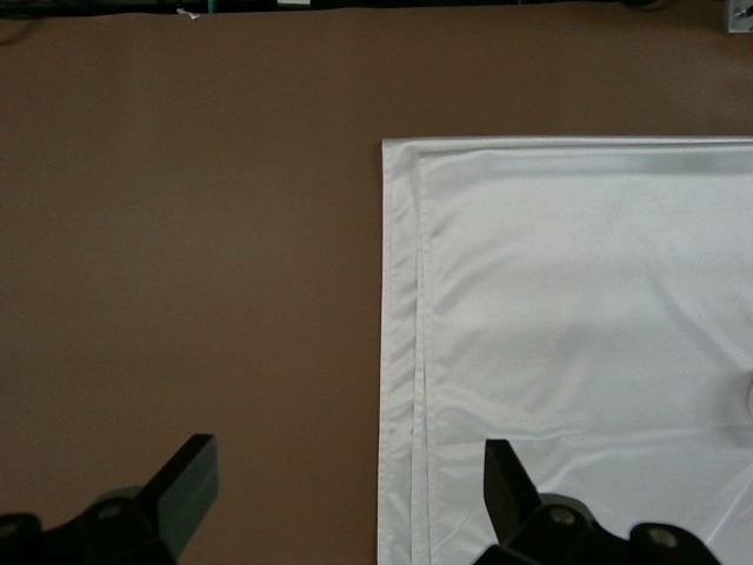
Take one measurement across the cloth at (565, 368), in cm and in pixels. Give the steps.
Physical size: about 43.3 cm
Edges: (565, 139), (565, 493)
Apparent size = 493 - 139 = 354 px
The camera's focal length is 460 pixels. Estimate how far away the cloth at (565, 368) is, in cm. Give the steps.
Depth = focal length * physical size / apparent size = 460 * 43.3 / 354 = 56.3 cm
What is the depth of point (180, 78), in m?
0.540
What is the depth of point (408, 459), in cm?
56.4
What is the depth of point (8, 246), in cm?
55.3
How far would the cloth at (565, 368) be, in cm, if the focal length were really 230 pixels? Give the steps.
Depth = focal length * physical size / apparent size = 230 * 43.3 / 354 = 28.1 cm
